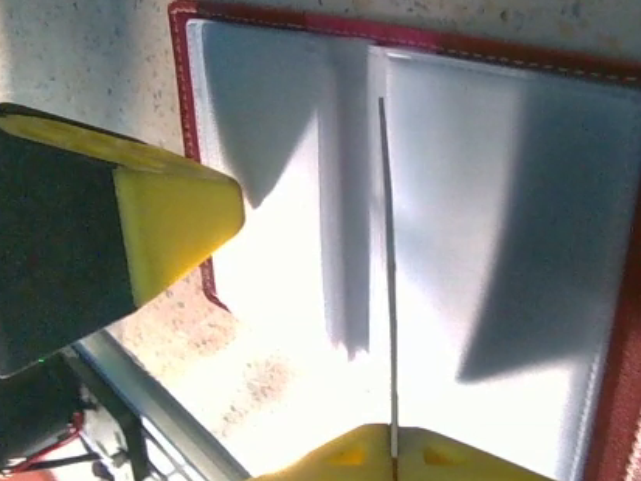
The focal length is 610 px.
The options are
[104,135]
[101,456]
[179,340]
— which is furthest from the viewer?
[101,456]

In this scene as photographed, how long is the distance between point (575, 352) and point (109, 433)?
0.359 metres

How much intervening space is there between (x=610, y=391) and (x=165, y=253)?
10.6cm

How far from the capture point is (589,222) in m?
0.105

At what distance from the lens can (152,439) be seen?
0.371m

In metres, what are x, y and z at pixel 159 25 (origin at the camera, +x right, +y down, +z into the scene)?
(-0.053, -0.071, 0.206)

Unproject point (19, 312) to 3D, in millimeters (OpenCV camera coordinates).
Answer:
(-69, 17, 147)

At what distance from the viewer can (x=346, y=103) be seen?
0.141 meters

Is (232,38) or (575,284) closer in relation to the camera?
(575,284)

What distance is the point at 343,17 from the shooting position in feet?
0.460

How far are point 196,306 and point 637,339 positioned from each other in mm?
188

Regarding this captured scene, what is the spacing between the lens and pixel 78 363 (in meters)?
0.425

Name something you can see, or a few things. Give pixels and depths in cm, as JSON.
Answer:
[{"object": "thin credit card", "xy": [390, 259], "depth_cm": 13.5}]

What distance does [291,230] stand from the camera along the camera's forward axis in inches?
6.86

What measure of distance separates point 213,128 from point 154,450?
0.849ft

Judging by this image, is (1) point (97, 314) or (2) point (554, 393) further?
(1) point (97, 314)

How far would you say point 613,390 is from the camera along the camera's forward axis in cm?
11.0

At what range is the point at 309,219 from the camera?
0.541ft
